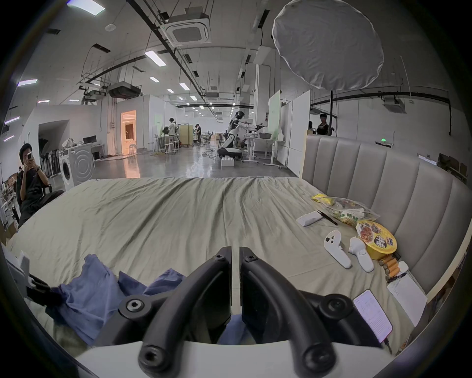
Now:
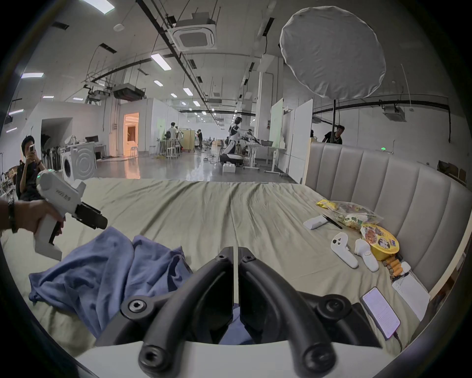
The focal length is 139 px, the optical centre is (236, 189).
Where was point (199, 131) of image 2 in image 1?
[197, 125]
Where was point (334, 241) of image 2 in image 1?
[327, 239]
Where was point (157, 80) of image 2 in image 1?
[152, 76]
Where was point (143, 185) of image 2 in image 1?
[139, 185]
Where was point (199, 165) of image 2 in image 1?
[199, 160]
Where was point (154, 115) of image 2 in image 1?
[152, 112]
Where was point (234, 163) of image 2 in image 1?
[233, 157]
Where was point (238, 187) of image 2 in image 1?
[232, 183]
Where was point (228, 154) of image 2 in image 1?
[226, 148]
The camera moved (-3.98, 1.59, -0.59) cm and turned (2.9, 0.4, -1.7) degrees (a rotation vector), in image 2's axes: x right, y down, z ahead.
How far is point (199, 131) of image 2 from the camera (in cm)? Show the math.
Match in image 1: (197, 125)
Lens distortion: too large to triangulate
Depth by eye ≈ 645.4 cm
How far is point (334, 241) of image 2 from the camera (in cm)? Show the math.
Match in image 1: (327, 239)
Lens distortion: too large to triangulate
Depth by eye ≈ 36.1 cm
